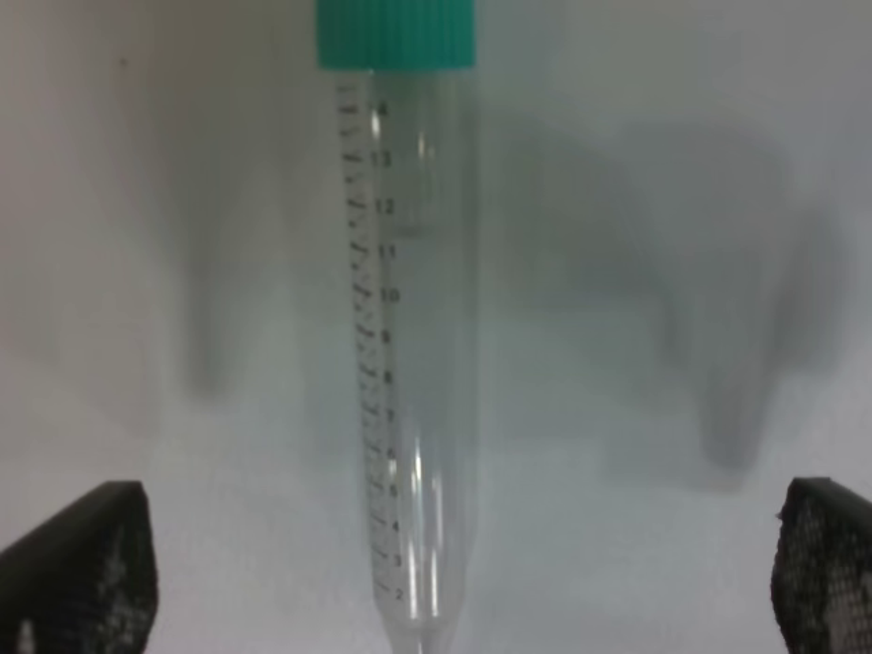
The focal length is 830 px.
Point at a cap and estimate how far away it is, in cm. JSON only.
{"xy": [364, 34], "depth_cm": 10.9}
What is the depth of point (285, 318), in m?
0.136
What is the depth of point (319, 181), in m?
0.129
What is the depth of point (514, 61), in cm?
12.3
